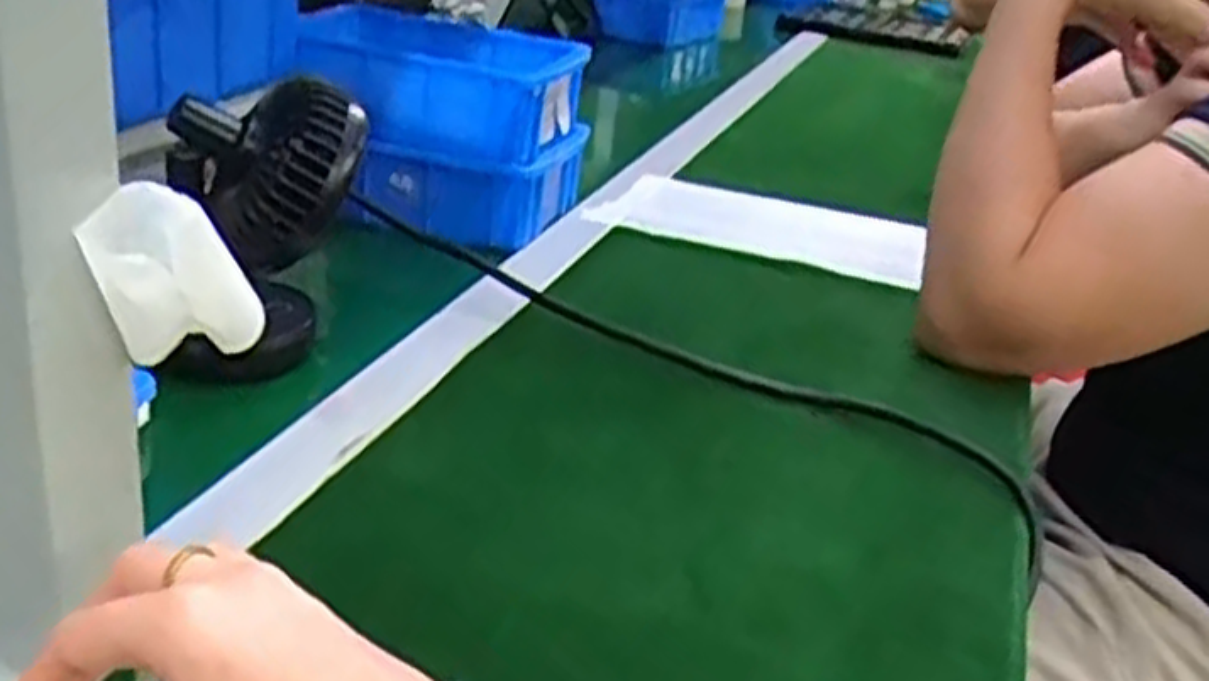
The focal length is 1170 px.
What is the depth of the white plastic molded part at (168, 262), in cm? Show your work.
Opposite edges: (146, 180), (224, 354)
Physical span ≈ 5.8 cm
Span in the image = √((224 - 146)² + (354 - 180)²) = 191 px
Depth = focal length × physical span / span in the image = 1170 × 5.8 / 191 = 35.5 cm
